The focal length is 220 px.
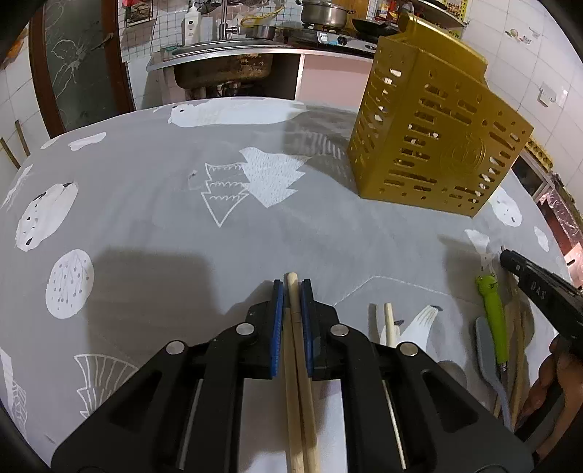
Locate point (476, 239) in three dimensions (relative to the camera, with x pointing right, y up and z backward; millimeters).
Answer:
(184, -8, -168)

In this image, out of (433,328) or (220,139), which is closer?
(433,328)

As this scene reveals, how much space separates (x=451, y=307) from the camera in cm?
12.5

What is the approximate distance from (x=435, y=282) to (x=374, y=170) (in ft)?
0.314

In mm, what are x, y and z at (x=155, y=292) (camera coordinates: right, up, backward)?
(-81, -36, -112)

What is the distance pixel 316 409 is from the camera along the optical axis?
0.286 feet

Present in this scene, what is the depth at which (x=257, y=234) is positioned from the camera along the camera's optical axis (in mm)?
145

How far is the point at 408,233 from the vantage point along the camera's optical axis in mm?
161

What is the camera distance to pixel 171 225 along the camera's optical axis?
14.0cm

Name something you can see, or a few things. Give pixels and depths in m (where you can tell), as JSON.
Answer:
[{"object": "grey-handled utensil", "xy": [486, 349]}, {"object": "green frog-handled utensil", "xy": [491, 312]}, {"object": "desk", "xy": [153, 203], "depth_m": 0.149}]

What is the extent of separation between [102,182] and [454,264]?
323 millimetres

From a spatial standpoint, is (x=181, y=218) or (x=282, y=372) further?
(x=181, y=218)

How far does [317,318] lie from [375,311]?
5.7 centimetres

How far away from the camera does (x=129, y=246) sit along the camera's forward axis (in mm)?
125

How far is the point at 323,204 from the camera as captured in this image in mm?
167

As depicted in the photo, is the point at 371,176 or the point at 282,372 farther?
the point at 371,176

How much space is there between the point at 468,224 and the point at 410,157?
11.3cm

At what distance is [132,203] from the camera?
14.6cm
